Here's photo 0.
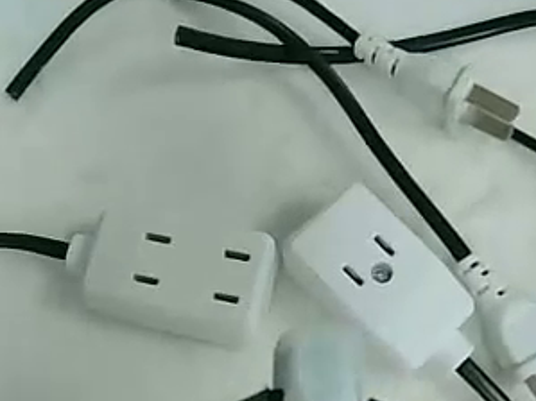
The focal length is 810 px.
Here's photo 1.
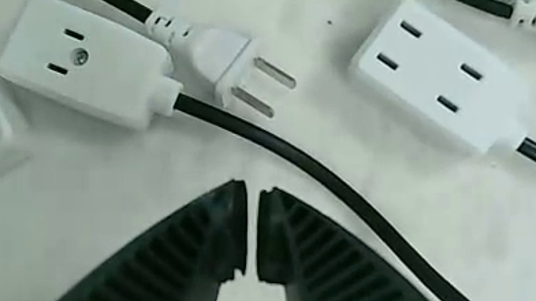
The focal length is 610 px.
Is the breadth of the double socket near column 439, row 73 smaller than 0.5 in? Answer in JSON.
{"value": false}

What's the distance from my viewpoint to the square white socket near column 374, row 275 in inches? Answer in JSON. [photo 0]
{"value_in": 8.5}

